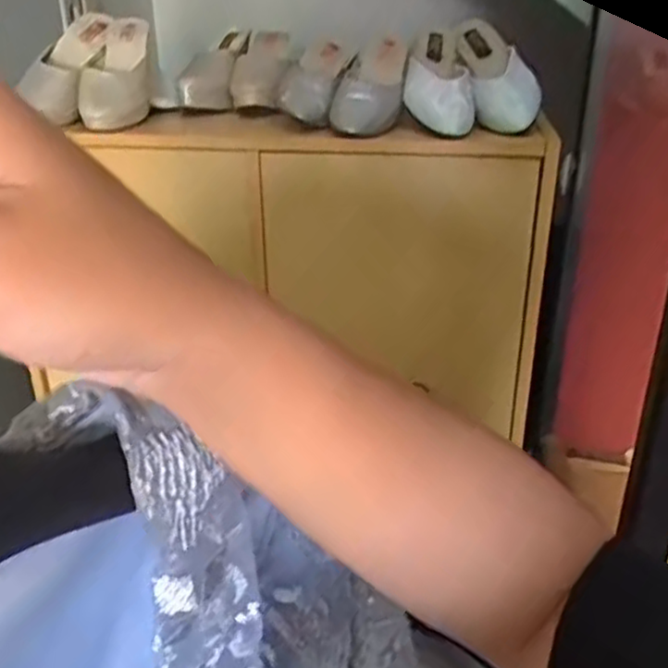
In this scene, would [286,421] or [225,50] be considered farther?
[225,50]

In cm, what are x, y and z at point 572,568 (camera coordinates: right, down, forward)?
(8.8, 8.7, 26.4)

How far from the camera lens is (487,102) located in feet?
3.139

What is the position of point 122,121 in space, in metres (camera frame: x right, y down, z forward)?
(-0.284, -0.285, 0.960)

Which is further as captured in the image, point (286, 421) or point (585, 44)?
point (585, 44)

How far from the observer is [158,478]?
24.0 cm

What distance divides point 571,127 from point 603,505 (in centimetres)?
65.8

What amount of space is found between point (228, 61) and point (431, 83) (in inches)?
13.16

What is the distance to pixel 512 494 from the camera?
25.9 cm

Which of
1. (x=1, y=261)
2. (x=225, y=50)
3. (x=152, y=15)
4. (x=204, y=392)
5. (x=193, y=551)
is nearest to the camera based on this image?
(x=1, y=261)

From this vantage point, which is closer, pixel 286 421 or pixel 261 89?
pixel 286 421

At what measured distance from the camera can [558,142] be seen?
850 mm

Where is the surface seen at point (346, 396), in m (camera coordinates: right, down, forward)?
(0.004, 0.020, 0.225)

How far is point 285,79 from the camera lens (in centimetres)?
99.3

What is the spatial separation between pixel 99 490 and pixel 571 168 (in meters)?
1.096

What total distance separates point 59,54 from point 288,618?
0.965m

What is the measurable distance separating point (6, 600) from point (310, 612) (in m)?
0.162

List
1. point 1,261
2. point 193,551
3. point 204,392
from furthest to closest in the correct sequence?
point 193,551 > point 204,392 > point 1,261

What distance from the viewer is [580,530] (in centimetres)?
27.9

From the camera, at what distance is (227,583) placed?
0.915 feet

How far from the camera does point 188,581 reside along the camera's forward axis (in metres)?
0.256

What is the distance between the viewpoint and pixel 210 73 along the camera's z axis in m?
1.090

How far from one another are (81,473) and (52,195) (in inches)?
4.13
